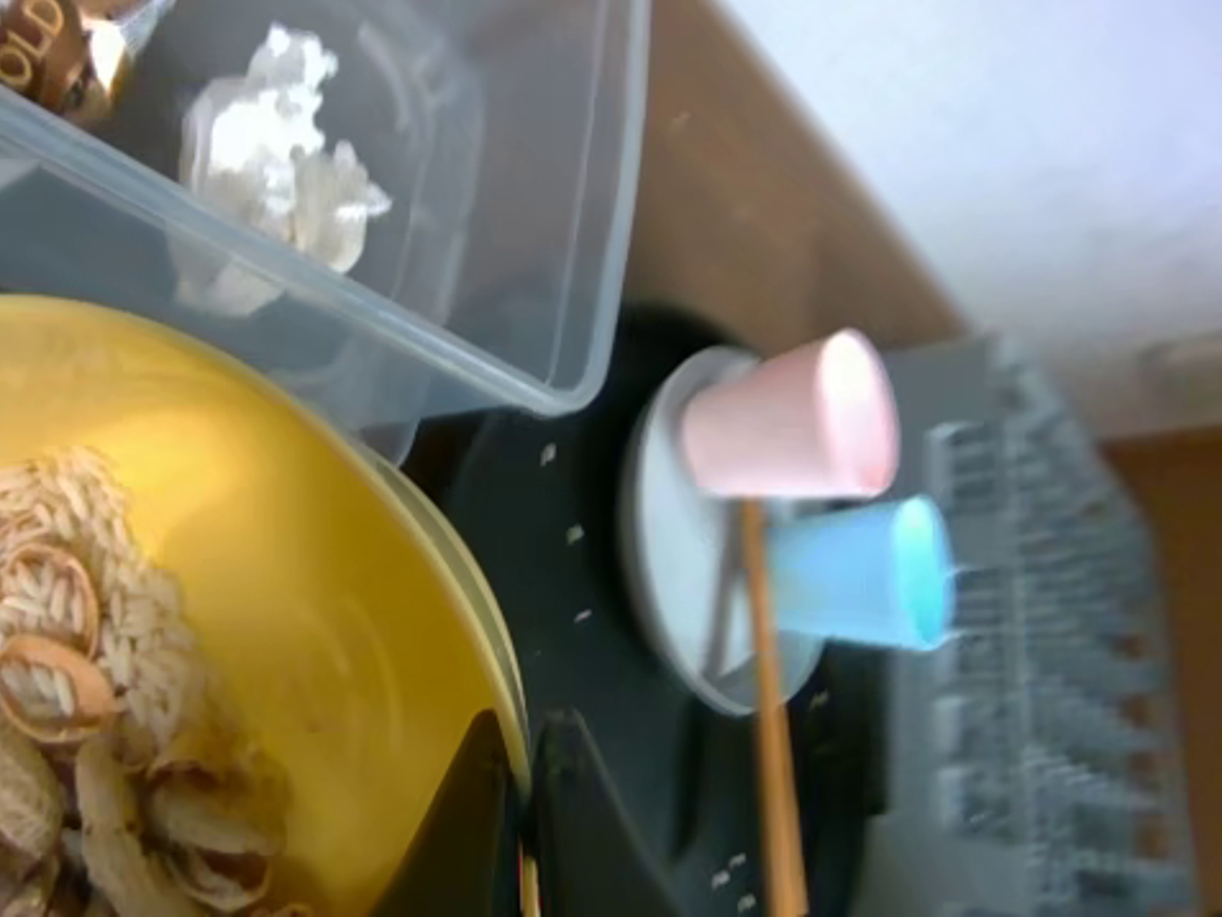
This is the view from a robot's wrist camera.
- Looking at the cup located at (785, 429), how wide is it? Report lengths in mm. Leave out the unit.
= 64
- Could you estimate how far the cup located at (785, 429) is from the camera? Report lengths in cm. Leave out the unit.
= 37.0
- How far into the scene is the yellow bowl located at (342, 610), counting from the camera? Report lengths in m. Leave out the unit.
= 0.117
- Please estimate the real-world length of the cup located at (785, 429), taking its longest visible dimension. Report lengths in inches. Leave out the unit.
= 4.0
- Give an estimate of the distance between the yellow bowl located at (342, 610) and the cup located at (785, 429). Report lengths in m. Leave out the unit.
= 0.290
